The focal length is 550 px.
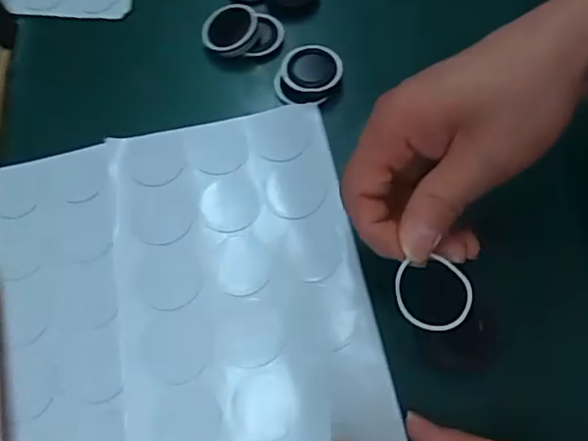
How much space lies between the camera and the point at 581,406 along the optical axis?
0.275 meters

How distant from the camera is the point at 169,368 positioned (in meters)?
0.296

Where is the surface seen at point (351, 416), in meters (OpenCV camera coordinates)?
(0.029, 0.100, 0.279)

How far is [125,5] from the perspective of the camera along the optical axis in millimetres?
409

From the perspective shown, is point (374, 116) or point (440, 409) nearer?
point (374, 116)

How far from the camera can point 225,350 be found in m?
0.302

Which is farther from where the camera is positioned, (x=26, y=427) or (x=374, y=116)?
(x=26, y=427)

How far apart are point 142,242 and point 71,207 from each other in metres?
0.053

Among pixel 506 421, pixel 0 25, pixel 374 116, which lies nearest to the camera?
pixel 374 116

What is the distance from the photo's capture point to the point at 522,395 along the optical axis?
0.285 m

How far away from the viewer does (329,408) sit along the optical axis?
285mm

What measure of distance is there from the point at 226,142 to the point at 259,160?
0.025 metres

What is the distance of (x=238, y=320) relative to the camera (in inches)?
12.21

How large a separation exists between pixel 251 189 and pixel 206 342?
0.098 m

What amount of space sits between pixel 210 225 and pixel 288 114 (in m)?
0.093

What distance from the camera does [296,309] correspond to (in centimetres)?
31.3

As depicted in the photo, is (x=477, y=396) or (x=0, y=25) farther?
(x=0, y=25)

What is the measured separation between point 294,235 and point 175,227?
73 mm

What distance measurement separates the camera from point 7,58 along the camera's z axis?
387 millimetres

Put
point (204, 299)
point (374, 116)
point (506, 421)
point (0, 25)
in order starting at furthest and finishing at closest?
1. point (0, 25)
2. point (204, 299)
3. point (506, 421)
4. point (374, 116)

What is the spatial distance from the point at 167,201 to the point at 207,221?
3.0 centimetres

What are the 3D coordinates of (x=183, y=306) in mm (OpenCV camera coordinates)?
(-63, 49, 313)

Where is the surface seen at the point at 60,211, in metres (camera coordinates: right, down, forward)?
(-0.145, -0.006, 0.338)
